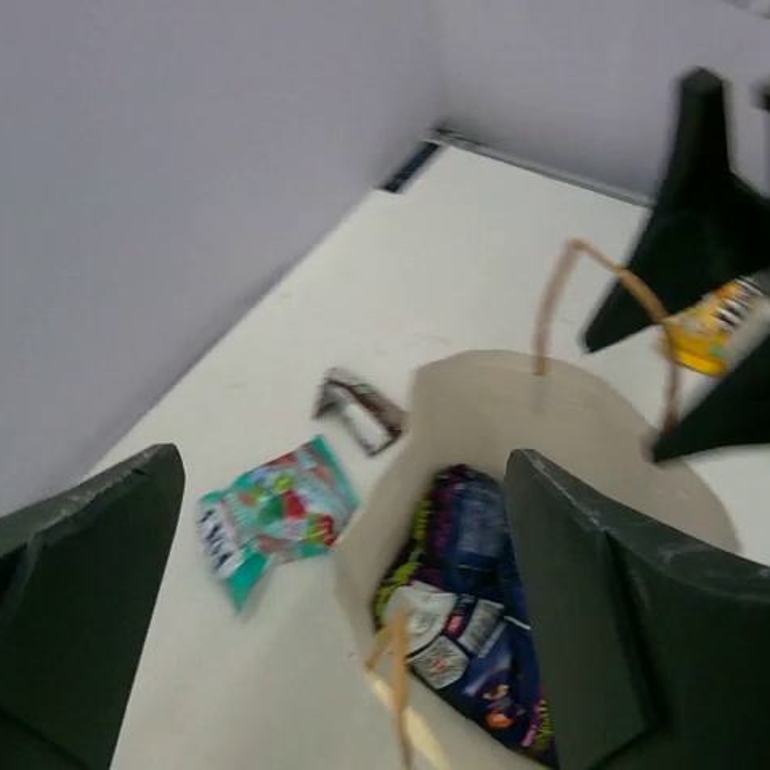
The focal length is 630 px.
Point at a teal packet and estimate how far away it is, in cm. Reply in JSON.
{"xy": [287, 509], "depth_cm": 58.6}
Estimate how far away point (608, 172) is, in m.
0.79
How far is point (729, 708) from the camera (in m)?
0.06
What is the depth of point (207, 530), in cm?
59.4
